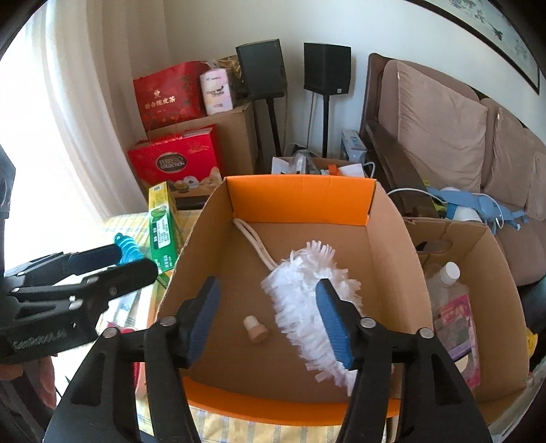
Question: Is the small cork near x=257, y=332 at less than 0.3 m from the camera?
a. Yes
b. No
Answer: a. Yes

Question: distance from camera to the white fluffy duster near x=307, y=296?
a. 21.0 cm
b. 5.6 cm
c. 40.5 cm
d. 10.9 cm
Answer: a. 21.0 cm

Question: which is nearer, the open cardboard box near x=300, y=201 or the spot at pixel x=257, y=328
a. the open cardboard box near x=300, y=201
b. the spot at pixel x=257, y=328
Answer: b. the spot at pixel x=257, y=328

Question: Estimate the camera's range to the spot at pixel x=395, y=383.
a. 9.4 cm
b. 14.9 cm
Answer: b. 14.9 cm

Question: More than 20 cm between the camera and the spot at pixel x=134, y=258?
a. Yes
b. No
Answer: a. Yes

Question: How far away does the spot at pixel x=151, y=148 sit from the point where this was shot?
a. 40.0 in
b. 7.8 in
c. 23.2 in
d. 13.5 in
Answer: c. 23.2 in

